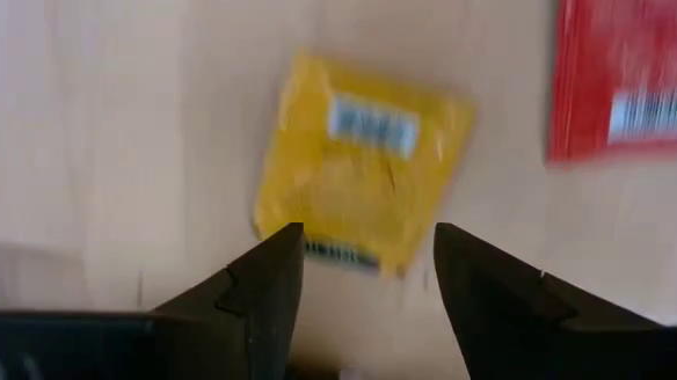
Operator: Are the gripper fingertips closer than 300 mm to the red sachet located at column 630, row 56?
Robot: Yep
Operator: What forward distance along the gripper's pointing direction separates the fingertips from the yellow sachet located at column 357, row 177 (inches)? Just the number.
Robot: 1.5
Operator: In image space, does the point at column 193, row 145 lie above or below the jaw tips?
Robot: Above
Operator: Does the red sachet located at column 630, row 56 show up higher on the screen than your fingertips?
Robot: Yep
